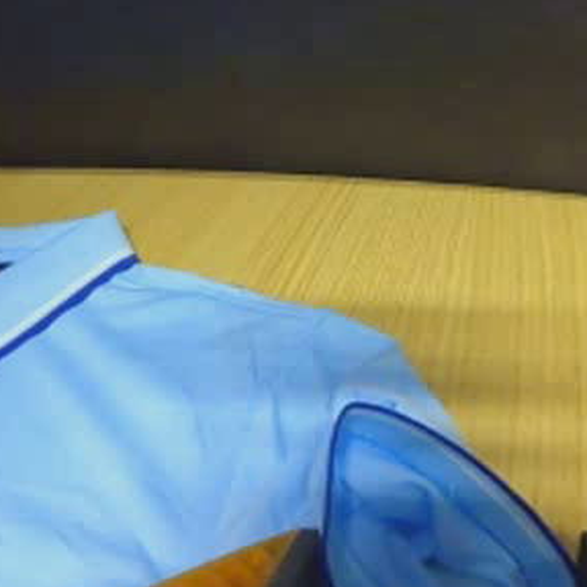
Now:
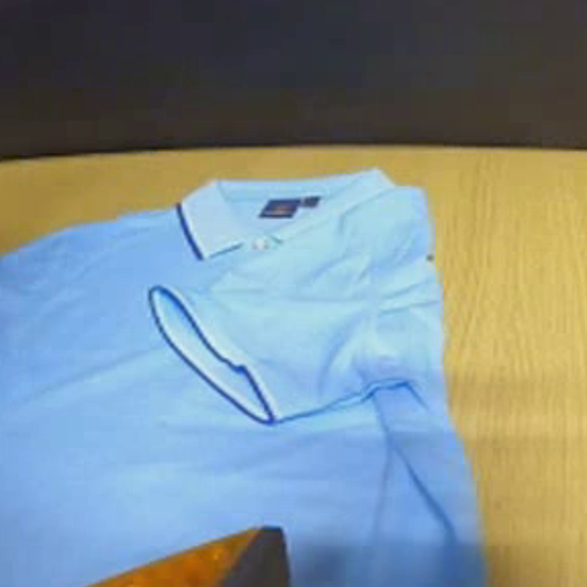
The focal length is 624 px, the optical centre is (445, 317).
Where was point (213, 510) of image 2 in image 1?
out of view
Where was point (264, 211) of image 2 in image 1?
out of view
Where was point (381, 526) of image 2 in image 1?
out of view
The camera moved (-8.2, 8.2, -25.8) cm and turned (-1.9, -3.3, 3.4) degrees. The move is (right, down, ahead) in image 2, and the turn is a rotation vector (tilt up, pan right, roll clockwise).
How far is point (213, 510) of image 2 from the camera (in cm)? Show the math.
Match in image 1: out of view, so can't triangulate
Depth by eye ≈ 27.9 cm
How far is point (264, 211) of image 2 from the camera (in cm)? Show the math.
Match in image 1: out of view, so can't triangulate
Depth by eye ≈ 48.2 cm
